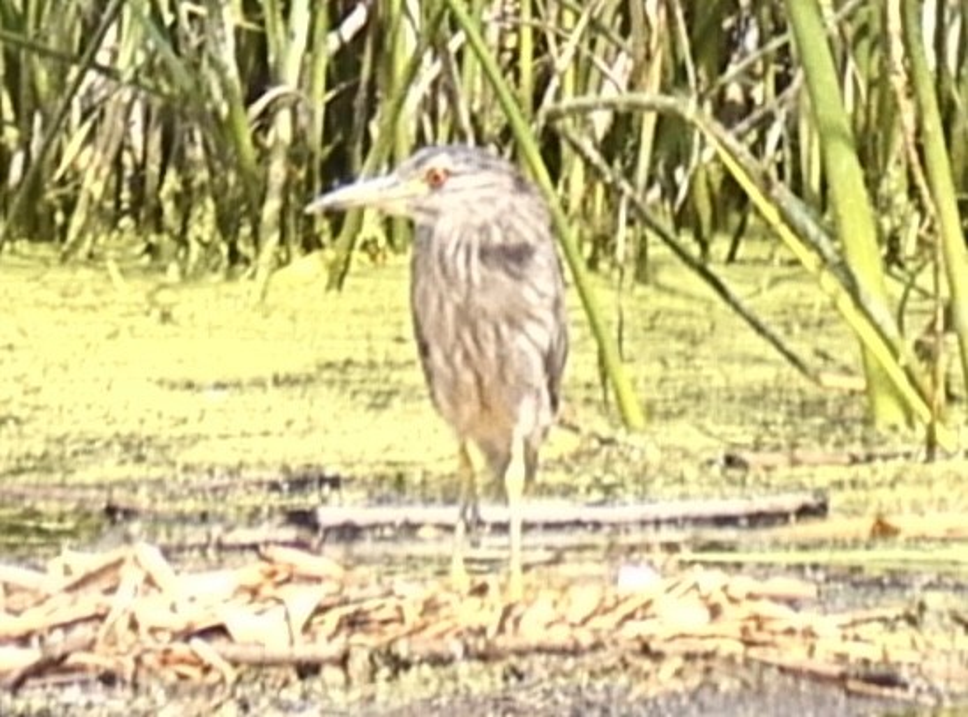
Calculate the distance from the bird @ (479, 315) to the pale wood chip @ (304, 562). 32 cm.
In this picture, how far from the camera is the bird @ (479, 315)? 486 cm.
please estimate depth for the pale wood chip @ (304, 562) 486 cm.
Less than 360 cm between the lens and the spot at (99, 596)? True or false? False.
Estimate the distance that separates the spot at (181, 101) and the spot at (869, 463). 124 cm.
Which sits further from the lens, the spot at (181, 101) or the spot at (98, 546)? The spot at (181, 101).
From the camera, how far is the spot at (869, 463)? 528 cm.
